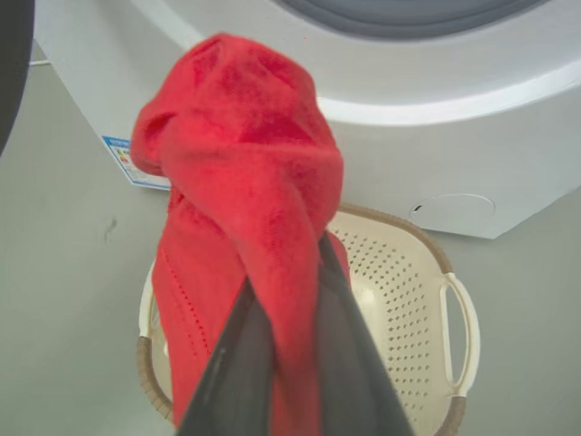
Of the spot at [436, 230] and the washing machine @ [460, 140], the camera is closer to the washing machine @ [460, 140].
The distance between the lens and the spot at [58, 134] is 57 cm.
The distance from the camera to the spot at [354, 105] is 30 cm.
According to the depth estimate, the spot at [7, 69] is 19 cm from the camera.
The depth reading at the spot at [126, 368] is 40 cm.
